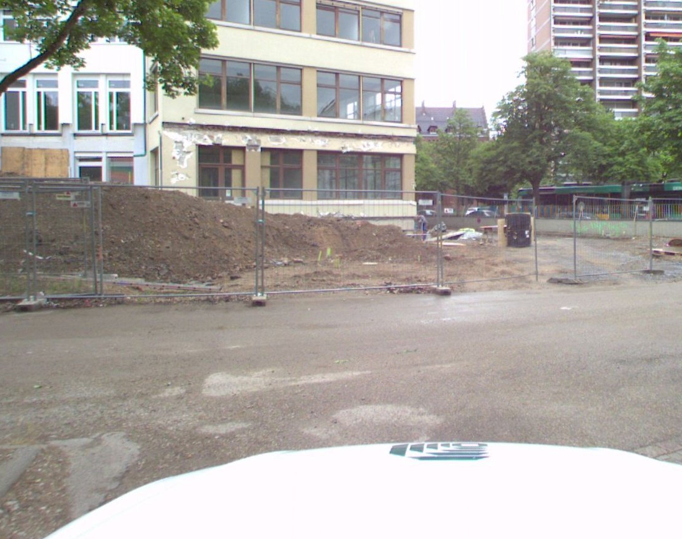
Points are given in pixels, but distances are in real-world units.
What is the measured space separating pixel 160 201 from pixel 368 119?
1785 cm

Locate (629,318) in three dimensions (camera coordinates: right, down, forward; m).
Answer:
(4.30, 0.73, 8.48)

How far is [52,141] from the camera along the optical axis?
113 ft

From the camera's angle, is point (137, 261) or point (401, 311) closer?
point (401, 311)

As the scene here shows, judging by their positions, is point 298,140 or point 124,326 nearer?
point 124,326

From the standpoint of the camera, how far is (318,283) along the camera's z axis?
13.3 m

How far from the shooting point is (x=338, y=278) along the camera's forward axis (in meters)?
13.9

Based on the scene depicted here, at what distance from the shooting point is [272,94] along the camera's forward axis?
3602 cm

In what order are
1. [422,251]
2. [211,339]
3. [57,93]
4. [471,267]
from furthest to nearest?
1. [57,93]
2. [422,251]
3. [471,267]
4. [211,339]

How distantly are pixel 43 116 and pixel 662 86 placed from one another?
34.4m

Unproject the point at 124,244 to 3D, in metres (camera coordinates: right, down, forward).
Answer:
(-4.93, -0.63, 14.96)

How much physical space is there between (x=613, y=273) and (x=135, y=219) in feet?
40.9

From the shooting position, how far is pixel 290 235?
66.4 ft

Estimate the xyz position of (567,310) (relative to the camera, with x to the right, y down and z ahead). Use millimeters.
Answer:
(3639, 663, 9264)

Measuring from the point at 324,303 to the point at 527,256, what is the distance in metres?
12.3

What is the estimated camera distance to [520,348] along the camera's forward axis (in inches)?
271

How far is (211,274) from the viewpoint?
49.3 feet

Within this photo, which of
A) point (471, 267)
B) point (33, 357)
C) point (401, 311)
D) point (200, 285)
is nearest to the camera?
point (33, 357)

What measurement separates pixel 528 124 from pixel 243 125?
2102 centimetres

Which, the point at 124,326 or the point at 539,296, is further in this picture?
the point at 539,296

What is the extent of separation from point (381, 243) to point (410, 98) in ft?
48.9

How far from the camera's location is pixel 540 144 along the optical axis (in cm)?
4139

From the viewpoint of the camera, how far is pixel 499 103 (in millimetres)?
44725
